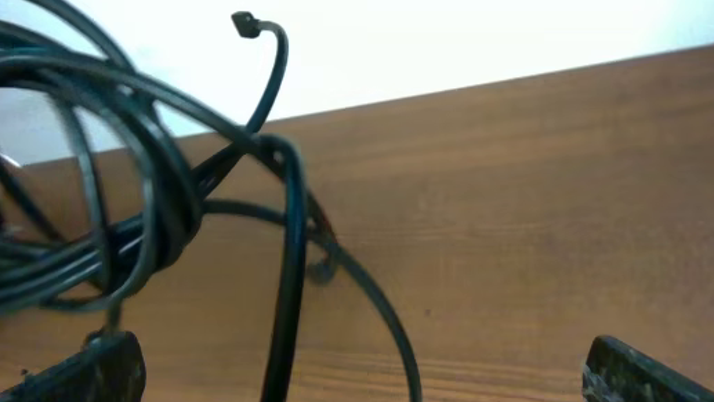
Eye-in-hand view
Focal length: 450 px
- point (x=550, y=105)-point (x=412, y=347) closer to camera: point (x=412, y=347)
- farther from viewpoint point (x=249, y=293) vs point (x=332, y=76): point (x=332, y=76)
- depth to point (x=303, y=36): 61.3 cm
